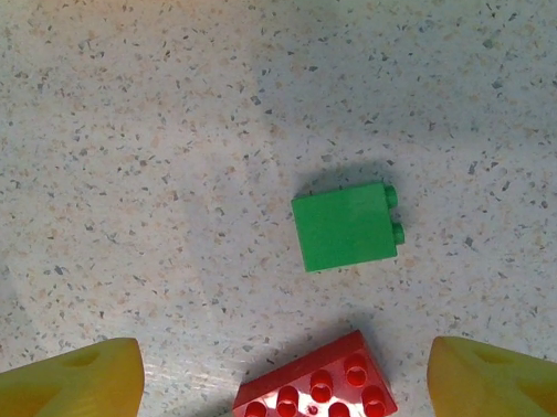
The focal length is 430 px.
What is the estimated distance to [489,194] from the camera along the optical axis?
0.186 metres

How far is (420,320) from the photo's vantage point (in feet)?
0.637

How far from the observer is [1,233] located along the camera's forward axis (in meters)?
0.207

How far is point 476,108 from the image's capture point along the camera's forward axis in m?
0.182

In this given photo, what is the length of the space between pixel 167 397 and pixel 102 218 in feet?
0.299

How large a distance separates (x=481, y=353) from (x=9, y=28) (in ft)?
0.746

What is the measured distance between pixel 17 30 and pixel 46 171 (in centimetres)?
6.6

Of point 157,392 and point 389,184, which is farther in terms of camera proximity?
point 157,392

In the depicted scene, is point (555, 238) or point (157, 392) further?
point (157, 392)

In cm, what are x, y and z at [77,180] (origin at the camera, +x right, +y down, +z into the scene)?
(-9.4, -1.3, 20.1)

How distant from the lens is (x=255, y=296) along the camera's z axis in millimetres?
199

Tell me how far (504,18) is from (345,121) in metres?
0.078

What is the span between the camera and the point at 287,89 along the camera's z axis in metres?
0.188

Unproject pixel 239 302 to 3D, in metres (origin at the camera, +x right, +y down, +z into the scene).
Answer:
(-0.018, 0.043, 0.200)

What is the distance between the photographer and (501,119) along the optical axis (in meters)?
0.182

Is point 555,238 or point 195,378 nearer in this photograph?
point 555,238

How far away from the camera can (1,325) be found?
0.212 m

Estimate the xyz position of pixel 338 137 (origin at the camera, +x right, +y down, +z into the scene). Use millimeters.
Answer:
(26, -31, 188)

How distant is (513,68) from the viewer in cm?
17.9

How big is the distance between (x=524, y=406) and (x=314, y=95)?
5.85 inches
